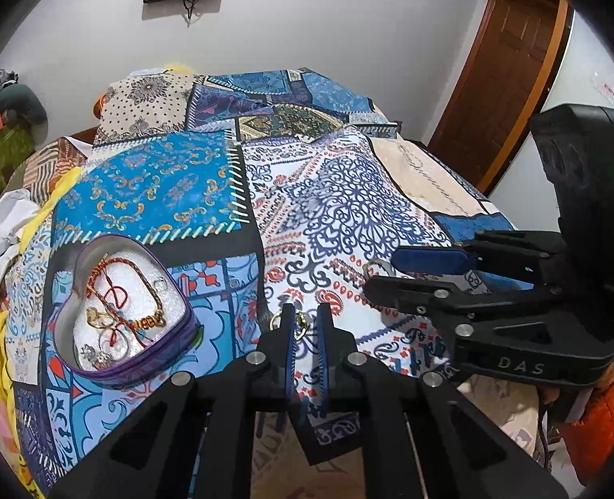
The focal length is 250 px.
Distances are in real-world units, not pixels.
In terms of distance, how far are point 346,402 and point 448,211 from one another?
256 millimetres

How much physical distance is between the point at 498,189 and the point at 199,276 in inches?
54.15

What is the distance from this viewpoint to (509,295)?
3.06 inches

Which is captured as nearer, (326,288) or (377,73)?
(326,288)

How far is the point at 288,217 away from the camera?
205 millimetres

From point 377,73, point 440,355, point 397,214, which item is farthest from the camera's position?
point 377,73

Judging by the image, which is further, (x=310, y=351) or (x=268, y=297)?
(x=268, y=297)

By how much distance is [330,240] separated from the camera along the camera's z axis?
6.38 inches

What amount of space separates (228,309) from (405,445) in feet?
0.465

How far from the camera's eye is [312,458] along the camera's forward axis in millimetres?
74

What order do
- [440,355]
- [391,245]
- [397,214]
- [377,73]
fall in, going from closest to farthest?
[440,355] < [391,245] < [397,214] < [377,73]

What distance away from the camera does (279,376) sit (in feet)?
0.244

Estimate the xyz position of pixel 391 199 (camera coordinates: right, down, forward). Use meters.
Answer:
(0.081, -0.048, 0.224)

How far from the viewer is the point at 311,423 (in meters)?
0.086

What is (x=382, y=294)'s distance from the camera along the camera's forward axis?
133 mm

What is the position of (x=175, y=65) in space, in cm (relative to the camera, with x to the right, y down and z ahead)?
(-70.8, -98.9, 89.0)

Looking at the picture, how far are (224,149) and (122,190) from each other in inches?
5.21

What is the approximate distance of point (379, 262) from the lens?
6.42 inches

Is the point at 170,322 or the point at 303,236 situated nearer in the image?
the point at 170,322

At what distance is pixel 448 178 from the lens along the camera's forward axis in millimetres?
334

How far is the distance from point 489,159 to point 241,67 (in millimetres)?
1791

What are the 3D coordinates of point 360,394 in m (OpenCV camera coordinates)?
(0.017, 0.046, 0.067)

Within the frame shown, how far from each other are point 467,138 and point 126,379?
2220mm
